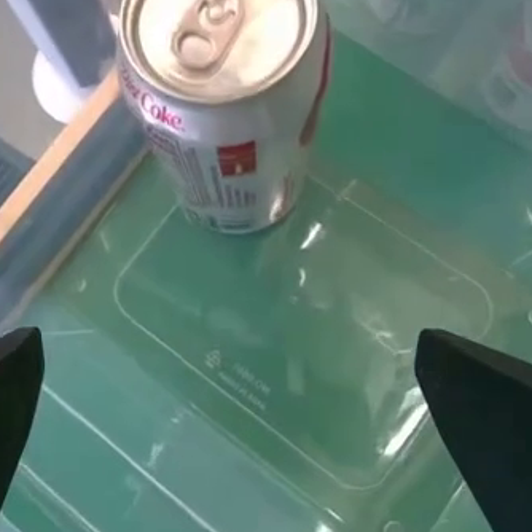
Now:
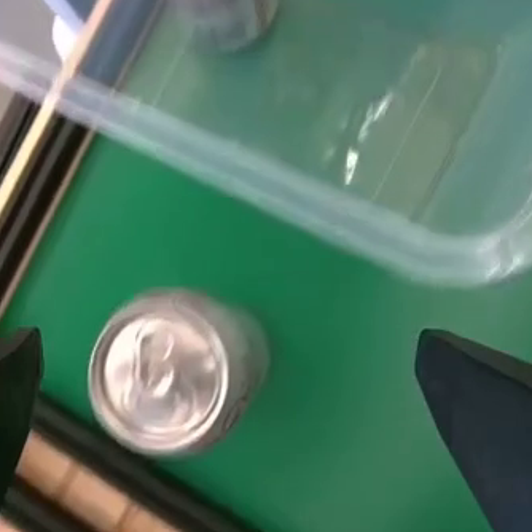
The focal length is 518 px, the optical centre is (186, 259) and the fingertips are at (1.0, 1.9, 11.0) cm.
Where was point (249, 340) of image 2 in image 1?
out of view
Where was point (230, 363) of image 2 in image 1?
out of view
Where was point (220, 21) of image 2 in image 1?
[224, 215]
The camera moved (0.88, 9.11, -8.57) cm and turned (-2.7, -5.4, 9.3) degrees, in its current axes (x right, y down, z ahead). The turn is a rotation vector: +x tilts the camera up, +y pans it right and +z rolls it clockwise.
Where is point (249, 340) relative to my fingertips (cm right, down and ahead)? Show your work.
Same point in image 1: out of view, so can't triangulate
Estimated depth ~ 23.8 cm
Right of the camera = (x - centre x) * depth / focal length = (249 - 186) * 23.8 / 518 = 2.9 cm
Down from the camera = (y - centre y) * depth / focal length = (340 - 259) * 23.8 / 518 = 3.7 cm
From the fingertips = (right, down, depth) - fingertips = (2.9, 3.7, 23.8) - (1.0, 1.9, 11.0) = (1.9, 1.8, 12.8) cm
Between the fingers? no
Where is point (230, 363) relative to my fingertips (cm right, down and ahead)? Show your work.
Same point in image 1: out of view, so can't triangulate
Estimated depth ~ 19.6 cm
Right of the camera = (x - centre x) * depth / focal length = (230 - 186) * 19.6 / 518 = 1.7 cm
Down from the camera = (y - centre y) * depth / focal length = (363 - 259) * 19.6 / 518 = 3.9 cm
From the fingertips = (right, down, depth) - fingertips = (1.7, 3.9, 19.6) - (1.0, 1.9, 11.0) = (0.7, 2.0, 8.6) cm
Between the fingers? no
